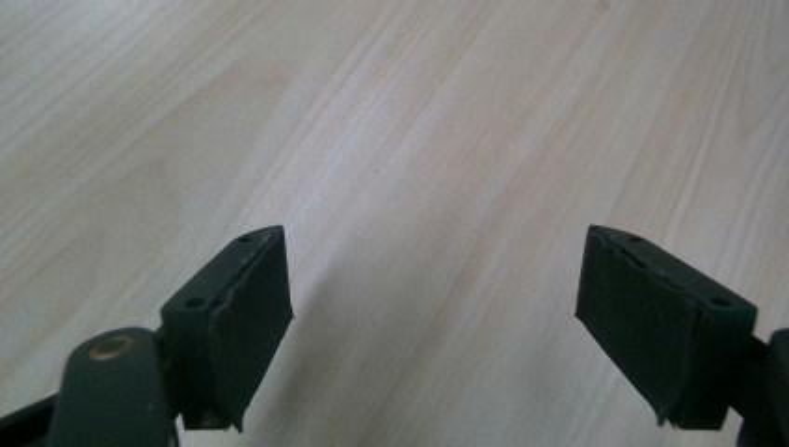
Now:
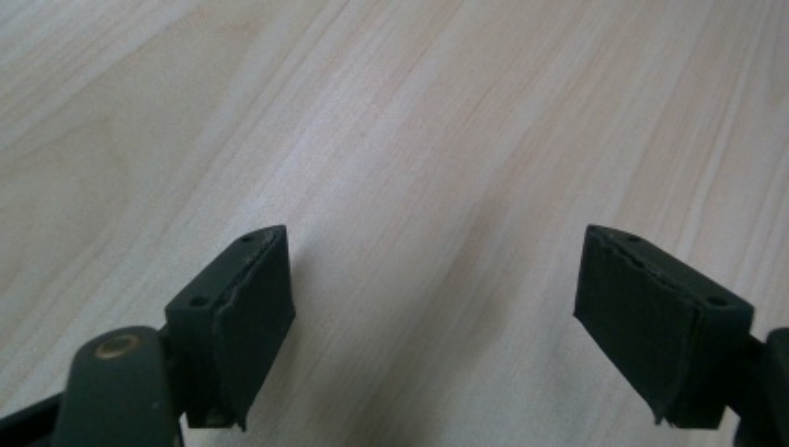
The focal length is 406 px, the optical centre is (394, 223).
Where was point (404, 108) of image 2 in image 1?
[412, 148]
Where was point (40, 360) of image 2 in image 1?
hidden
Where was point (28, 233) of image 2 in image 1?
[100, 257]
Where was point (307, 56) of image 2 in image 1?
[329, 104]
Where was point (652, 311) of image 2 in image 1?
on the gripper
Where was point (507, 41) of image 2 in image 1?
[502, 88]
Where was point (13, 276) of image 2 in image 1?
[88, 293]
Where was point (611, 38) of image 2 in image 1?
[595, 82]
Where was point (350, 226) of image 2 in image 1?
[366, 251]
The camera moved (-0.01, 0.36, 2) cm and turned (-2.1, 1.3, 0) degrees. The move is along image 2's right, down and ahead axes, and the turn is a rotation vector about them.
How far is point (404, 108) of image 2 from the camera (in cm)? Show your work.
In image 1: (412, 148)
Lens distortion: small
Without the rotation = (412, 148) rotated by (2.1, -1.3, 0) degrees = (403, 133)
Parallax in y = 133 - 108 = 25 px
Pixels from centre = 133 - 223 = -90 px
Depth = (focal length * move down - pixels from centre * move ahead) / parallax = (406 * 0.36 - (-90) * 2) / 25 = (146.16 - (-180)) / 25 = 326.16 / 25 = 13.0 cm
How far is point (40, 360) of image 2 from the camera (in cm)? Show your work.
In image 1: hidden, so can't triangulate
Depth by eye ≈ 10.1 cm
